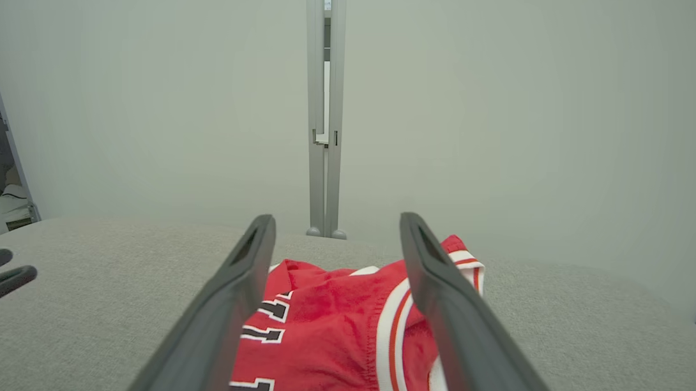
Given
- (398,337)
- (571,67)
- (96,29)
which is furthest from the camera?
(96,29)

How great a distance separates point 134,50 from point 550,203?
107.2cm

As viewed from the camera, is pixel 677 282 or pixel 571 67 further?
pixel 677 282

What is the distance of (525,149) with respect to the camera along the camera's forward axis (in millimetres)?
709

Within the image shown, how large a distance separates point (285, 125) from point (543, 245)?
2.241 ft

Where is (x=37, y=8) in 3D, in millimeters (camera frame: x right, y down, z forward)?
(-828, -503, 745)

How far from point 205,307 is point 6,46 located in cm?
127.5

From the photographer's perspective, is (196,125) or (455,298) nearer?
(455,298)

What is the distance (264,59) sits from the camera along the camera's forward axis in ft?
2.359

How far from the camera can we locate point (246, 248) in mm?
93

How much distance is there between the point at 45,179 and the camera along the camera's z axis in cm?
92.6

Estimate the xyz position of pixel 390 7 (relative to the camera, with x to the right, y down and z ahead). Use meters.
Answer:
(0.087, -0.388, 0.655)

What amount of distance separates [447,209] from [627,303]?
40.2 centimetres

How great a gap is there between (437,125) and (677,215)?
22.15 inches

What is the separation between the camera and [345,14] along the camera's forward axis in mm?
670

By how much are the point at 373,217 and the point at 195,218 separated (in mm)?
516

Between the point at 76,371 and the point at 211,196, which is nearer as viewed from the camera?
the point at 76,371

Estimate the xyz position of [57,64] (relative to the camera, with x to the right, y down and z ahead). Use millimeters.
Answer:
(-804, -364, 789)

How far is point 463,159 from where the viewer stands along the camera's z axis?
2.404 feet

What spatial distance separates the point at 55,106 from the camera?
0.834m

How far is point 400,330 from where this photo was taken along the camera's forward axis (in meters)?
0.202

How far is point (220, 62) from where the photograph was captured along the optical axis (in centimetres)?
73.5

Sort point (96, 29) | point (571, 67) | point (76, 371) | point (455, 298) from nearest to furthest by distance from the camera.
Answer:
point (455, 298) < point (76, 371) < point (571, 67) < point (96, 29)
